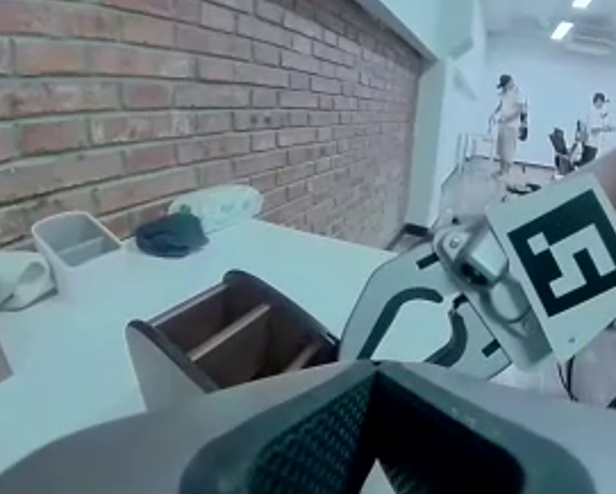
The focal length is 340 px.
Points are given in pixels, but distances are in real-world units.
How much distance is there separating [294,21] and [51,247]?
835 mm

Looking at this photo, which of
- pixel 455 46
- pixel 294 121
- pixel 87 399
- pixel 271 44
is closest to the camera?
pixel 87 399

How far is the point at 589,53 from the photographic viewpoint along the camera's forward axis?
361.4 cm

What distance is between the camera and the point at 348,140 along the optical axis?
138.6 centimetres

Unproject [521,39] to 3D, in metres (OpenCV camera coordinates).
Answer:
(3.312, -3.244, 4.140)

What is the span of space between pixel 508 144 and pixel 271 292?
16.172ft

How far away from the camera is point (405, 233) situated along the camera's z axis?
2.645m

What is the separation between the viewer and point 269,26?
0.792m

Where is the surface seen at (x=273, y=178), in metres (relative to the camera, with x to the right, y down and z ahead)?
(-0.103, -0.199, 1.003)

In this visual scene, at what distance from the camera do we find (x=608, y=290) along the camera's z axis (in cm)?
13.0

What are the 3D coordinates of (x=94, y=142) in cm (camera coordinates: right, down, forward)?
(-36.3, -16.4, 52.7)

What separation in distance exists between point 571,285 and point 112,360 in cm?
41.9

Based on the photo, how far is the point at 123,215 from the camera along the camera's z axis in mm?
618

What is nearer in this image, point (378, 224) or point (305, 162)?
point (305, 162)

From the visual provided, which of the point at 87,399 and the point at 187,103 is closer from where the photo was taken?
the point at 87,399

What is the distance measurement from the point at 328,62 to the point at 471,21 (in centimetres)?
157.9

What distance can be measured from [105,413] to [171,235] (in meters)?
0.329

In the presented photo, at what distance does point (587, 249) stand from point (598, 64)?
6055mm

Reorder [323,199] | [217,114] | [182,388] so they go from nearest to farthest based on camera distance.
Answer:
1. [182,388]
2. [217,114]
3. [323,199]

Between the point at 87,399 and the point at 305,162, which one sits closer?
the point at 87,399

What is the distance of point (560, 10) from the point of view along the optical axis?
10.802 ft

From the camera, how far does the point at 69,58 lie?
17.35 inches

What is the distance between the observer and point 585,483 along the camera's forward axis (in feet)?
0.145
